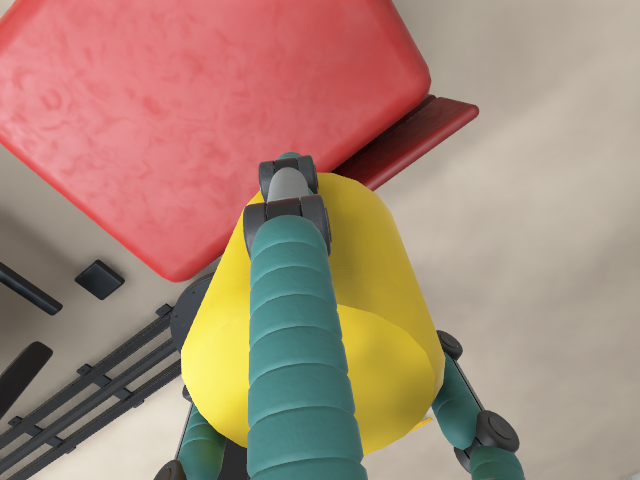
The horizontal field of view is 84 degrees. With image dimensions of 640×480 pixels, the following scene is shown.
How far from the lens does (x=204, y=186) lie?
531 mm

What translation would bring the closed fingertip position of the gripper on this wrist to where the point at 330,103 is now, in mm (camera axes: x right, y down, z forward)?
(19, -209, 318)

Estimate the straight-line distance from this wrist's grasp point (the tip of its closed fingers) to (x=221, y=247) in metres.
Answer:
0.438

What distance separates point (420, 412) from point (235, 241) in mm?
92

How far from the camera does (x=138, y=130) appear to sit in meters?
0.489

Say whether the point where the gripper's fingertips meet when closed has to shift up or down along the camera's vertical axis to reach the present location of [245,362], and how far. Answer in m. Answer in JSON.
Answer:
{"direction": "down", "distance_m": 0.018}

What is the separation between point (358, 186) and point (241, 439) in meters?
0.115

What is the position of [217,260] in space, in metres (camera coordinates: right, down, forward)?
(-0.370, 0.074, 1.288)

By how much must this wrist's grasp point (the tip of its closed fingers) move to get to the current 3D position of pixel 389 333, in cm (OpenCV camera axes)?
(2.5, 0.7, -7.2)

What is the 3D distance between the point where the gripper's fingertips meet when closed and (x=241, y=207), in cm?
39.9

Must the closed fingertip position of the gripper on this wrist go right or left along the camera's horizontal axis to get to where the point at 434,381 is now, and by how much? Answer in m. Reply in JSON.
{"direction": "right", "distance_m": 0.041}

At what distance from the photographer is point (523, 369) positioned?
167.2 cm

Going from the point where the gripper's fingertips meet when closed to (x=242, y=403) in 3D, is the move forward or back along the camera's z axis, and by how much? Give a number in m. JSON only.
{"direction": "back", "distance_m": 0.055}

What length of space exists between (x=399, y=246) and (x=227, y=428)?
0.094 meters

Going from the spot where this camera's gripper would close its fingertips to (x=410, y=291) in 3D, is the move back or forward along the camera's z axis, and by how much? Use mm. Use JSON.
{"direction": "back", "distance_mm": 61}

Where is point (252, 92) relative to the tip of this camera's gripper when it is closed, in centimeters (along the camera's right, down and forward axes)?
(-8.6, -21.8, 30.4)

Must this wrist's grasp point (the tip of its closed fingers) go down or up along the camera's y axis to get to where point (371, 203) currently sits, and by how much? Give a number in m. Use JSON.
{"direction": "up", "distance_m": 0.037}

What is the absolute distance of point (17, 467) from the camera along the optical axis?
5.593ft

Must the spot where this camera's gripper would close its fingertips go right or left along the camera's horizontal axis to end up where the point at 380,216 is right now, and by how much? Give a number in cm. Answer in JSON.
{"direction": "right", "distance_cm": 3.1}

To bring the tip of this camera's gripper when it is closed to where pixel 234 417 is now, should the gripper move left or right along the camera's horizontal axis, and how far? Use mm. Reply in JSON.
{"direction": "left", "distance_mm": 25}
